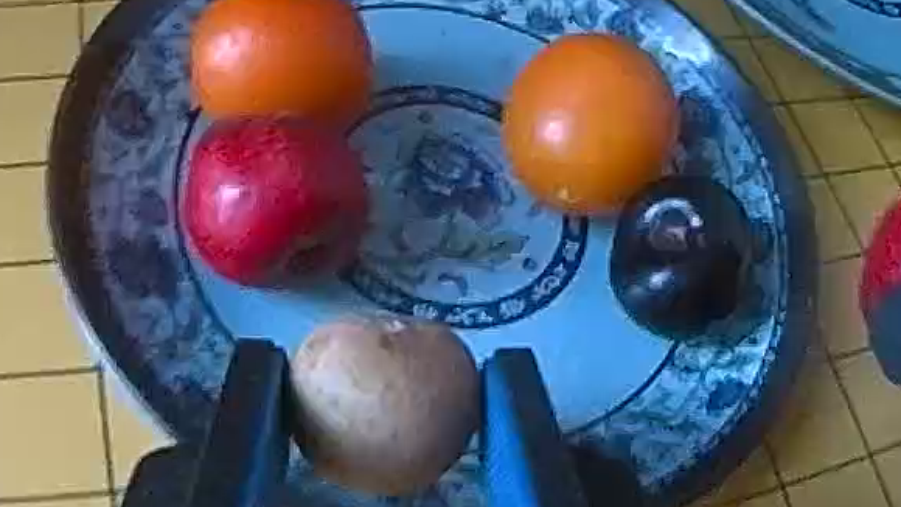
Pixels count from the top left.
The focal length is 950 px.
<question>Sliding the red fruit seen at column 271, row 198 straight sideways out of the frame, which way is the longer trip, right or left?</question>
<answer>Right</answer>
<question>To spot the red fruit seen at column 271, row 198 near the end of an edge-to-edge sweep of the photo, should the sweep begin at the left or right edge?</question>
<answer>Right</answer>
